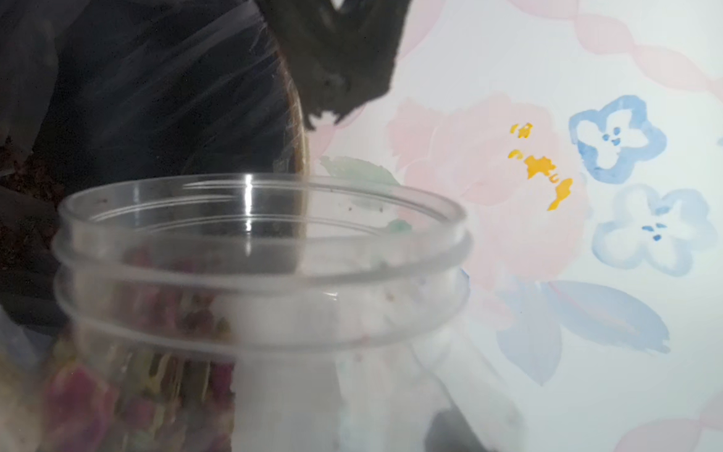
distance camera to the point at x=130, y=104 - 24 centimeters
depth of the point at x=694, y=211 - 37 centimeters
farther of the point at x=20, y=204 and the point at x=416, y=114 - The point at x=416, y=114
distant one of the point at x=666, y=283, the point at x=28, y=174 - The point at x=666, y=283
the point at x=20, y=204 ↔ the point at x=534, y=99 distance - 41 centimeters
